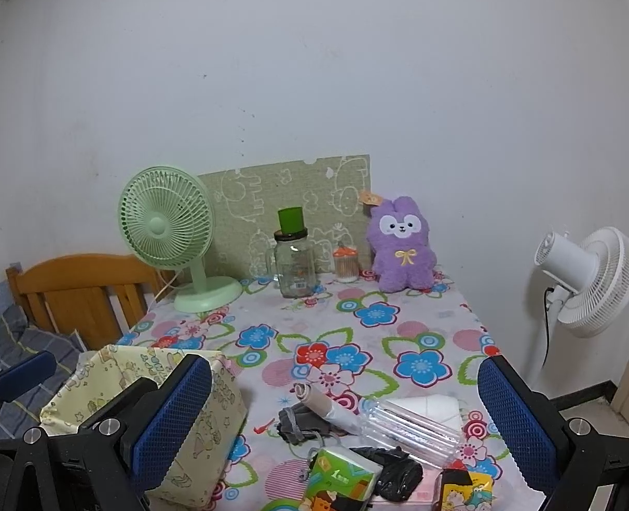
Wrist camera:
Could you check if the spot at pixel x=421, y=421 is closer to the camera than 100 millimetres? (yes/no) no
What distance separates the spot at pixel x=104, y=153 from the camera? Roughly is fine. about 774 millimetres
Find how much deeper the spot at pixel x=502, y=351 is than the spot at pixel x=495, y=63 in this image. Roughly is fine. about 241 millimetres
